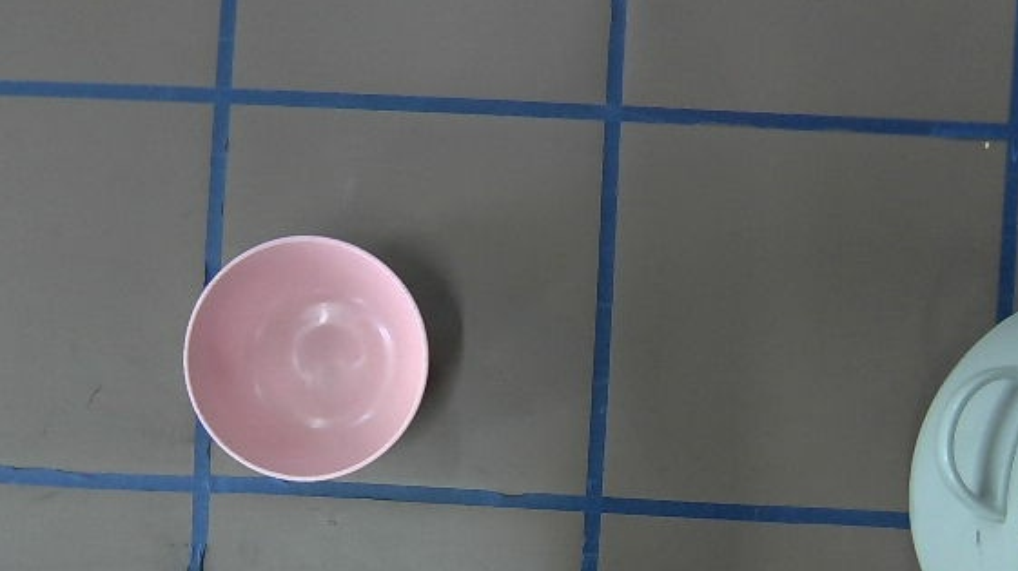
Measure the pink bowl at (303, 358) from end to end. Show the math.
Actual size ≈ 13.4 cm
Endpoints: (220, 444), (391, 272)
Size in pixels = √((391 - 220)² + (444 - 272)²) = 243 px
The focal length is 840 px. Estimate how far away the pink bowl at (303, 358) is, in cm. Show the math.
Distance = focal length × actual size / size in pixels = 840 × 13.4 / 243 = 46.3 cm
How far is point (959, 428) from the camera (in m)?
0.435
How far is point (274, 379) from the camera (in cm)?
50.8
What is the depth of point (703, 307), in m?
0.511
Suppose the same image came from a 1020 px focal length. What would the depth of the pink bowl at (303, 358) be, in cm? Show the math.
Distance = focal length × actual size / size in pixels = 1020 × 13.4 / 243 = 56.2 cm
